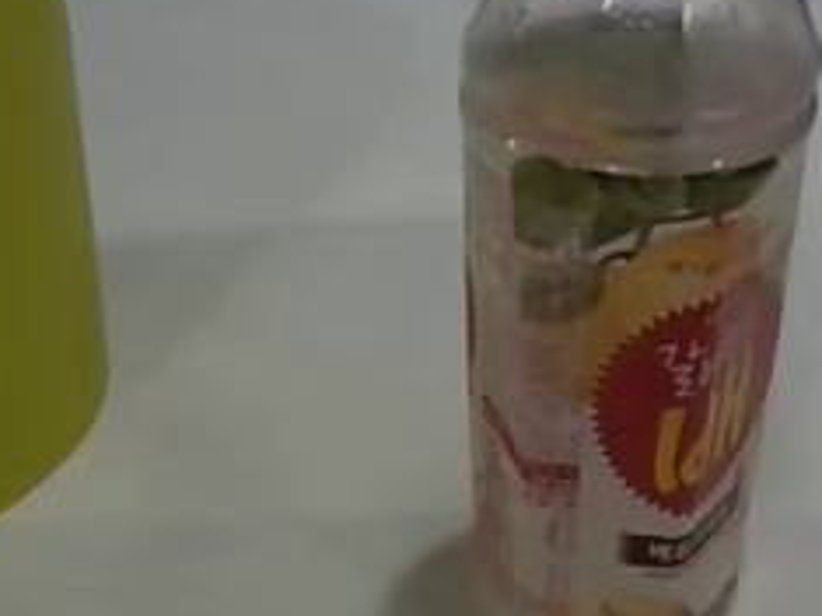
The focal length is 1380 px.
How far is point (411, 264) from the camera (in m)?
0.471
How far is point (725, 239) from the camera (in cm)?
25.2
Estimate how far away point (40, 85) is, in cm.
33.8
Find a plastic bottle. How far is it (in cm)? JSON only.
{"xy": [641, 197], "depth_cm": 24.4}
